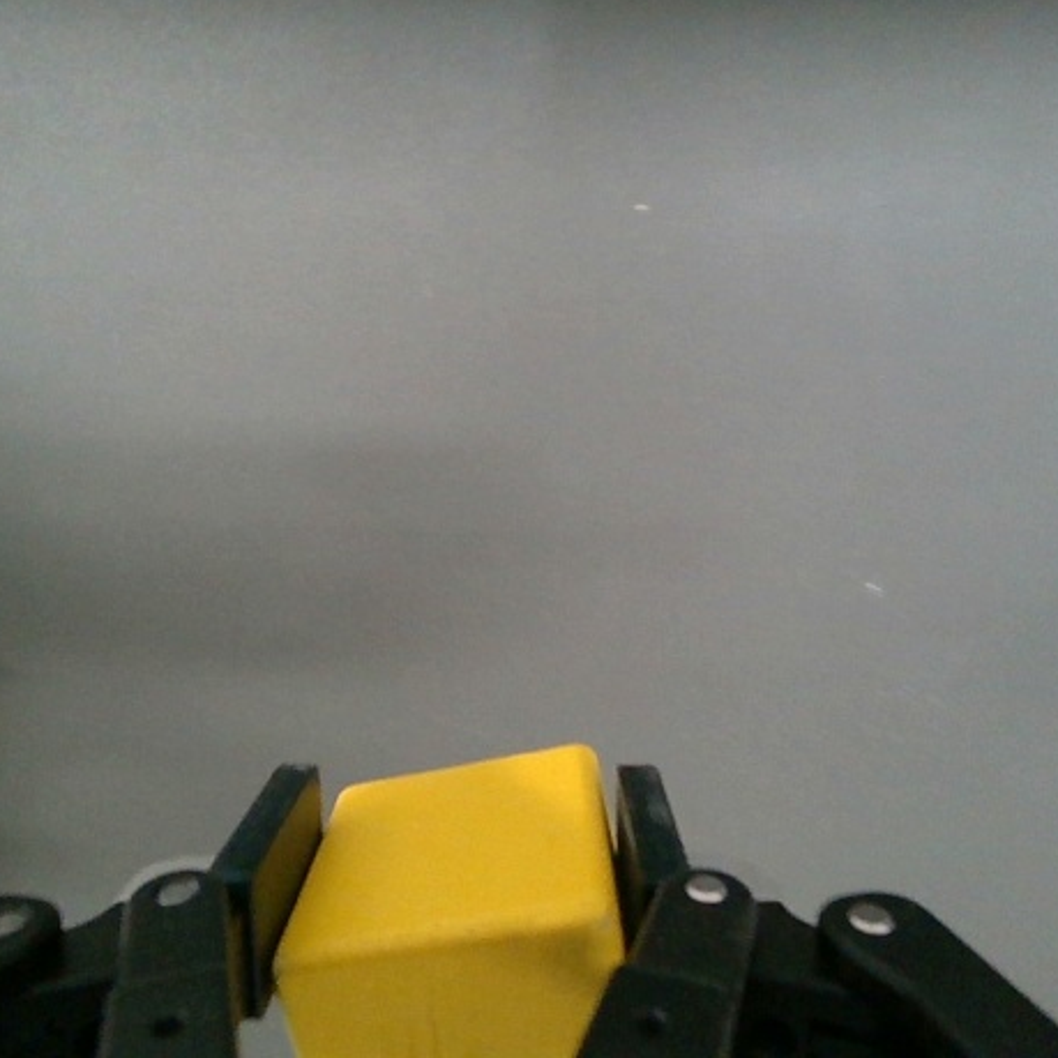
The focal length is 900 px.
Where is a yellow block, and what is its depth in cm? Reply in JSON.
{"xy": [450, 932], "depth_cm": 12.4}
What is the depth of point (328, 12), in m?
0.471
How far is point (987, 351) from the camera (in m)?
0.480
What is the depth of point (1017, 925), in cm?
58.2
